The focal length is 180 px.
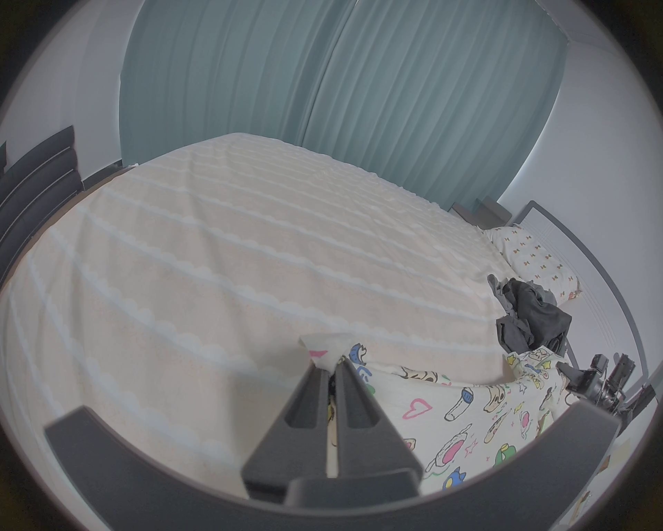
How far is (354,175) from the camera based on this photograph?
2.381 ft

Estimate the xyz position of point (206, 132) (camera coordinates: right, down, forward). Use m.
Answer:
(-0.859, -0.923, 0.908)

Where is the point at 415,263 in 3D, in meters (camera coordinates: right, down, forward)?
(0.183, -0.004, 0.362)

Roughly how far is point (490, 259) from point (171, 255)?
1028 mm

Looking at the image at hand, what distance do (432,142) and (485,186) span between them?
71.2cm

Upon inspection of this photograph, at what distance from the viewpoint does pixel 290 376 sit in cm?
14.6

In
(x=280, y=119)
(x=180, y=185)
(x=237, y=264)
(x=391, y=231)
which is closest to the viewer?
(x=237, y=264)

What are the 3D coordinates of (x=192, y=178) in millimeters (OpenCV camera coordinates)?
(-313, -197, 318)

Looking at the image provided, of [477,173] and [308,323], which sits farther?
[477,173]

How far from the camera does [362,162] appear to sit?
3.572ft

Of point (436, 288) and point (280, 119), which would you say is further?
point (280, 119)

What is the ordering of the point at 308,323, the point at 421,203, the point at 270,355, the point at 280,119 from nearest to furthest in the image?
the point at 270,355, the point at 308,323, the point at 421,203, the point at 280,119

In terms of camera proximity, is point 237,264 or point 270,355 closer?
point 270,355

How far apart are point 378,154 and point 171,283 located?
1.26m

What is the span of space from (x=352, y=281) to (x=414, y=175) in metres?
1.24

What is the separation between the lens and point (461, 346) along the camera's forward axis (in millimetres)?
238

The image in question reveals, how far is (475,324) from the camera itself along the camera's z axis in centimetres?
28.9

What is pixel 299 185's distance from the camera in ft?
1.47

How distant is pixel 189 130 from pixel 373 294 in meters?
1.60

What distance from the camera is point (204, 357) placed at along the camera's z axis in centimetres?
13.0

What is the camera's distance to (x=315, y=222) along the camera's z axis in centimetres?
34.1

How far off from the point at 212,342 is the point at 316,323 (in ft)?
0.36

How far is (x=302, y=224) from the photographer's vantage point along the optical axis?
322 millimetres
